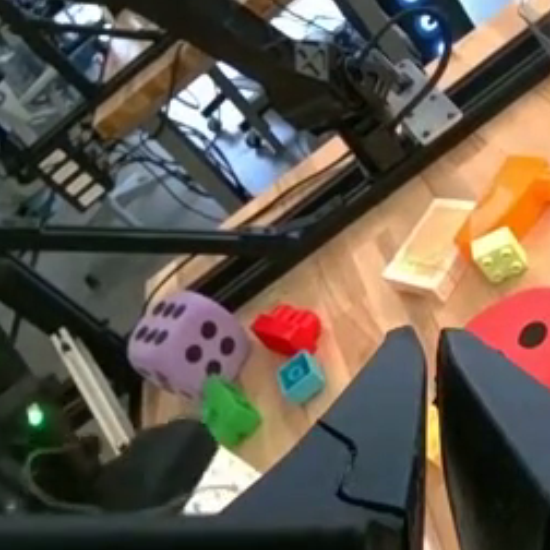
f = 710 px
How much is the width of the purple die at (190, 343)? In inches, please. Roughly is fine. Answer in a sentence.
It measures about 4 in.
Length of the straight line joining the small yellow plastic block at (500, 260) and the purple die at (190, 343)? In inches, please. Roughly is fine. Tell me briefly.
Around 11 in.
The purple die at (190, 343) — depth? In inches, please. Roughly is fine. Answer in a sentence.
The camera is 25 in from the purple die at (190, 343).
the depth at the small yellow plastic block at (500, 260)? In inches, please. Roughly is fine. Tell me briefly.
About 21 in from the camera.
